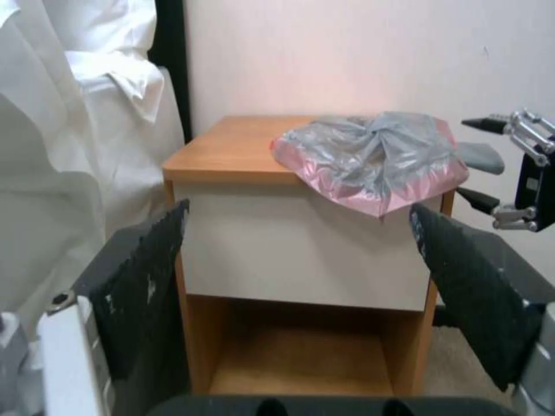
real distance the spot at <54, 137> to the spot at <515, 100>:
77.7 centimetres
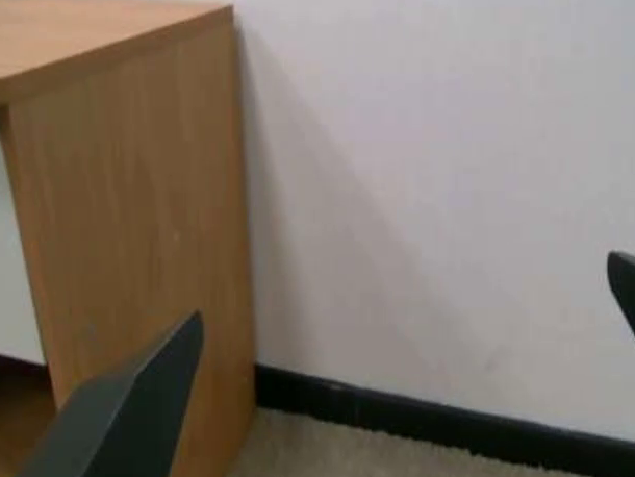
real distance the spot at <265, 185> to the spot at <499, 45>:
31.2 centimetres
